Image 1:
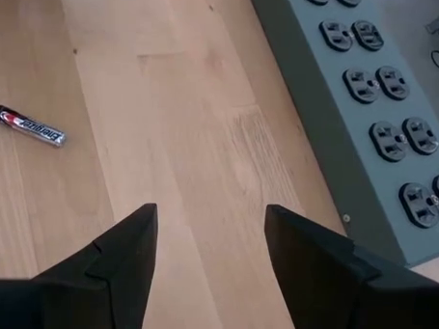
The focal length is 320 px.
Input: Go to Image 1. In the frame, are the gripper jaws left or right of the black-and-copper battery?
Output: Right.
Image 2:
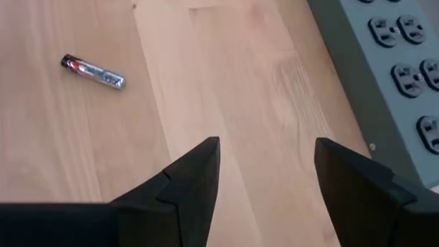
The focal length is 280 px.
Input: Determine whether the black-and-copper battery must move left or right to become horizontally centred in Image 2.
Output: Right.
